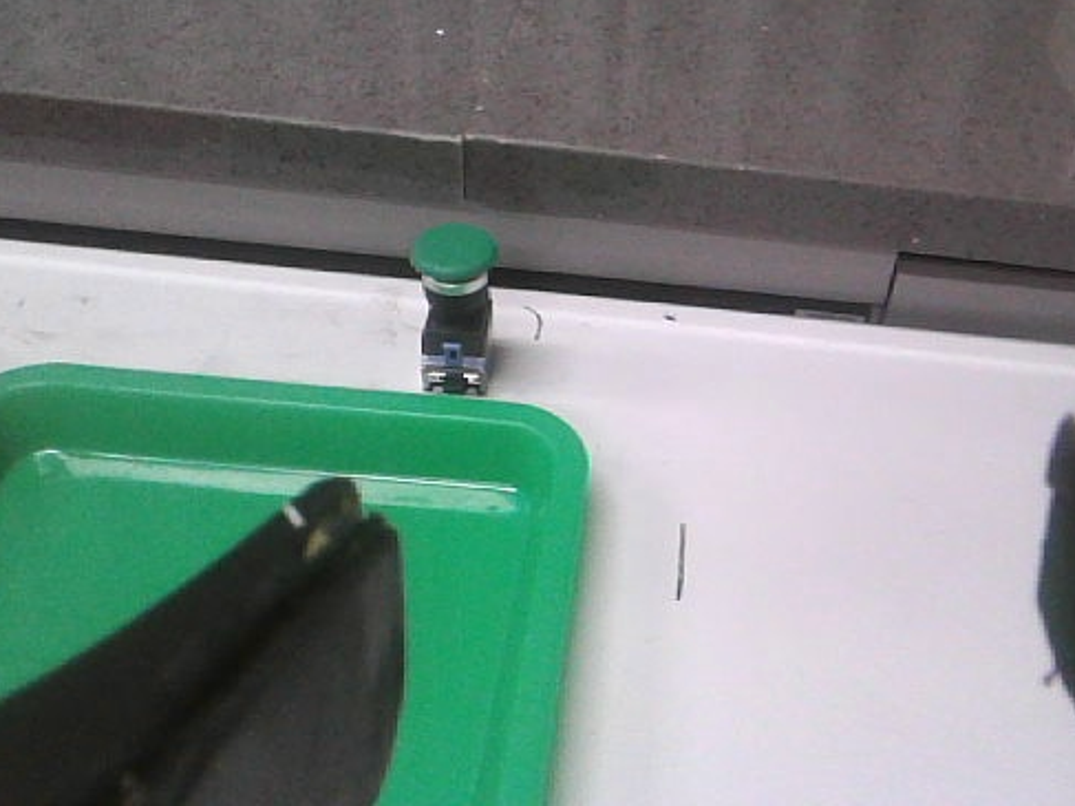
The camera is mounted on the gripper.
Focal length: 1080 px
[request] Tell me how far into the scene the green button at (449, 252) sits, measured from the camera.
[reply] 19.0 in
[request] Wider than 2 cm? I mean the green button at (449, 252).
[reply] yes
